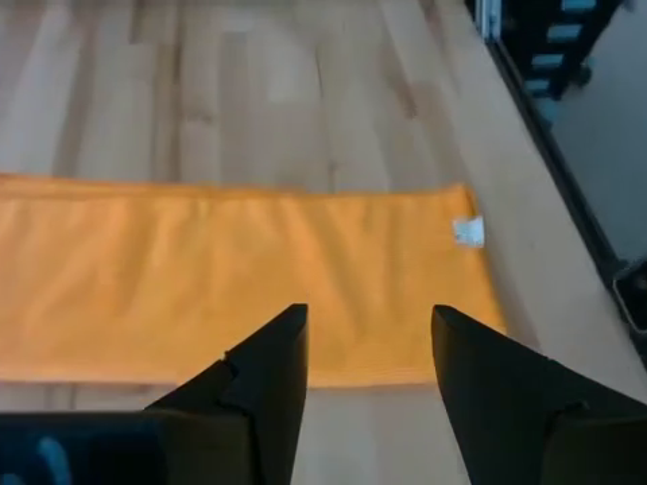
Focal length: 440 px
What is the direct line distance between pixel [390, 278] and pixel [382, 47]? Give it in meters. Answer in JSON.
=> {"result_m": 0.263}
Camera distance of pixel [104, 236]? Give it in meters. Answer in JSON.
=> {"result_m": 0.316}
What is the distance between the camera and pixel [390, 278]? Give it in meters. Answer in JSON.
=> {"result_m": 0.302}
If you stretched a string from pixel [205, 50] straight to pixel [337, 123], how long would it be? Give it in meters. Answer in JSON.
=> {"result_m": 0.158}
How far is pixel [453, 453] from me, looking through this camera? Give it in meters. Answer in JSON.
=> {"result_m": 0.252}
